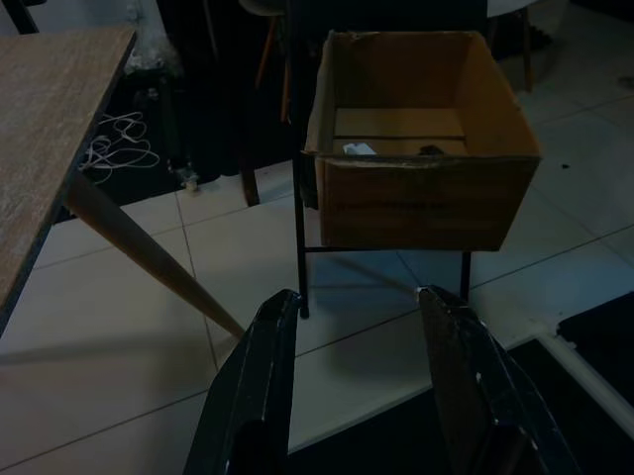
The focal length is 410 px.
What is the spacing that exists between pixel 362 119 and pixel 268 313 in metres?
0.855

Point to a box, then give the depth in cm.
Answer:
(421, 188), 53.7 cm

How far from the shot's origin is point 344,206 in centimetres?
57.2

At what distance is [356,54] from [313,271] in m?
0.537

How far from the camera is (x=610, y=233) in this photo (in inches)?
45.78

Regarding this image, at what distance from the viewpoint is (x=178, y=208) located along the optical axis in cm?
128.4

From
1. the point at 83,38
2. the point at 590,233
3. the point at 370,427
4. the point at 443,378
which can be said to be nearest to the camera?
the point at 443,378

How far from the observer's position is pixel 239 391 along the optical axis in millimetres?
69

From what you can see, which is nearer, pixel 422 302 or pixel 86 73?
pixel 422 302

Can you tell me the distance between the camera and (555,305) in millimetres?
996

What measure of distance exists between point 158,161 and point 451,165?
3.974 ft

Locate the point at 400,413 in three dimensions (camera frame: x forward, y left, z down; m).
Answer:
(0.821, -0.159, 0.358)

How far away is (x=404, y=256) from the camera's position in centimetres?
110.2

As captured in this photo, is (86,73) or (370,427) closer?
(86,73)

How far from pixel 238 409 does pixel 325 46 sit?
0.806m

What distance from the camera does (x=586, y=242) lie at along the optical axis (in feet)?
3.721

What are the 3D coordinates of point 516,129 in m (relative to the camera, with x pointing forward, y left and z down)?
(0.606, -0.290, -0.160)

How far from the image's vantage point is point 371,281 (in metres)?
1.052
